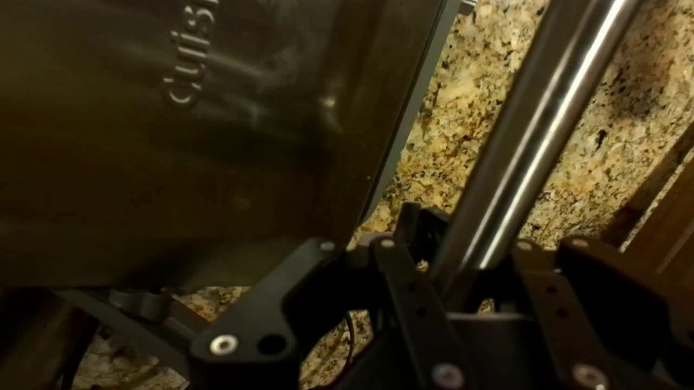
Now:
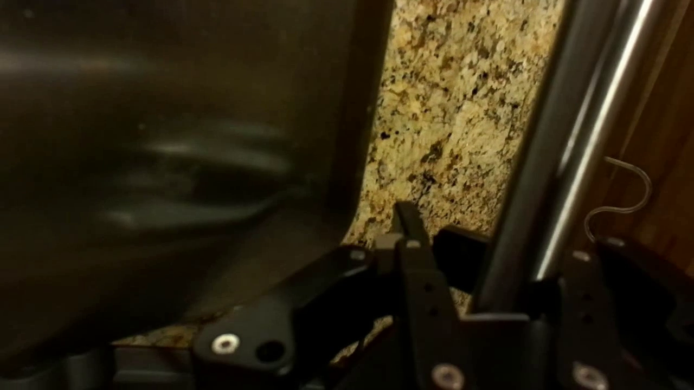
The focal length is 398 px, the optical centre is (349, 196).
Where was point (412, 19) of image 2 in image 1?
[450, 135]
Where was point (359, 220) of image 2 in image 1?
hidden
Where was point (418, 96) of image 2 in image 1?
[442, 193]
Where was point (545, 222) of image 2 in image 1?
moved
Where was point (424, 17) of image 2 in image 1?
[461, 136]
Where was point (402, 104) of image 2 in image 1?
[426, 195]
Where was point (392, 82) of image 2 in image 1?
[422, 176]
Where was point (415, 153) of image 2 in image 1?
hidden
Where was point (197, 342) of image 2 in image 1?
on the gripper
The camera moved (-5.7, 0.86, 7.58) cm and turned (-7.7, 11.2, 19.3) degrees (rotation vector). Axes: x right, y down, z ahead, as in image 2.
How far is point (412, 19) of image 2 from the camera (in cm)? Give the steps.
In image 1: (450, 135)
Lens distortion: small
Without the rotation = (450, 135) rotated by (7.7, -11.2, -19.3) degrees = (339, 64)
Shift in x = 339 − 412 = -73 px
Pixels from centre = 339 − 349 = -10 px
Depth = (focal length × move right − pixels from centre × move ahead) ÷ shift = (398 × (-5.7) − (-10) × 7.58) ÷ (-73) = (-2268.6 − (-75.8)) ÷ (-73) = -2192.8 ÷ (-73) = 30.0 cm
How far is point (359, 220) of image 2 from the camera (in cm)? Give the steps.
In image 1: hidden, so can't triangulate
Depth by eye ≈ 35.2 cm
